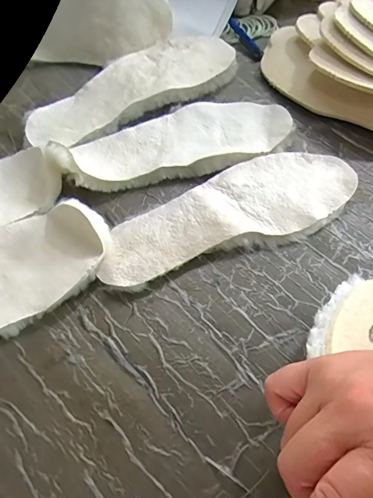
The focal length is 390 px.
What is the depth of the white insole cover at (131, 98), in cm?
46.6
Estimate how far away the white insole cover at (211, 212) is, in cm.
38.7
